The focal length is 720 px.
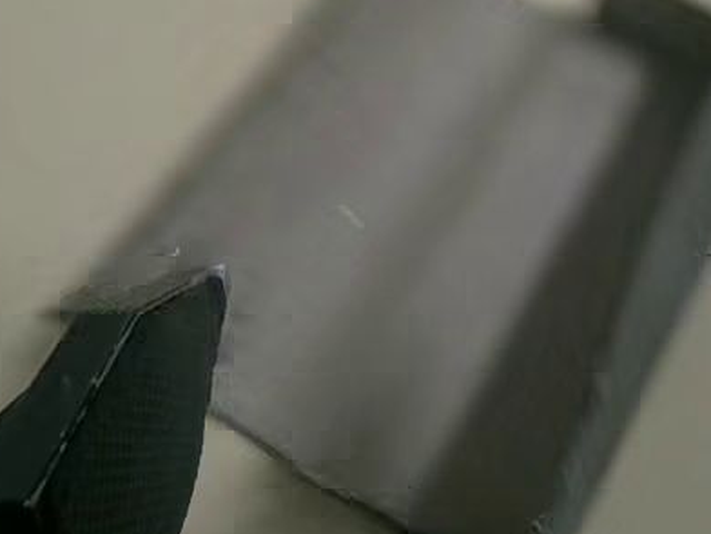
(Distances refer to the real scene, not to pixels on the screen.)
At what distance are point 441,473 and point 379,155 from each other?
0.085 meters

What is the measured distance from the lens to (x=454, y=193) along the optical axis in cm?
18.9

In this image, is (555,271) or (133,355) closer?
(133,355)

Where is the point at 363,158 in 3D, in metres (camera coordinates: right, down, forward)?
(0.003, -0.029, 0.196)

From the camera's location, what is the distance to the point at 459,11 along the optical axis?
0.208m

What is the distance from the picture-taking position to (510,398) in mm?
167

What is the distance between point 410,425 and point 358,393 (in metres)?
0.015

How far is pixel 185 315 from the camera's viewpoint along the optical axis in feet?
0.292

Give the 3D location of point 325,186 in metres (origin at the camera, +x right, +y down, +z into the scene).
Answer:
(-0.008, -0.022, 0.194)

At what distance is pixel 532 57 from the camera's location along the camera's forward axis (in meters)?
0.200

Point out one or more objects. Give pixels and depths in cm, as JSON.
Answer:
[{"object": "case", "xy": [463, 264], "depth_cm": 18.2}]

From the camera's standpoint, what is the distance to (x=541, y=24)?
0.668 feet

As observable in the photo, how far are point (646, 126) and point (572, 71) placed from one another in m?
0.027

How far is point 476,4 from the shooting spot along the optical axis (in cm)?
20.8

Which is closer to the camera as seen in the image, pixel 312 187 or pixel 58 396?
pixel 58 396

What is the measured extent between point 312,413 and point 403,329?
3.0 cm

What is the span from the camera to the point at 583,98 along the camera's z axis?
194 millimetres

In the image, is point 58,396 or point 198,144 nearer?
point 58,396
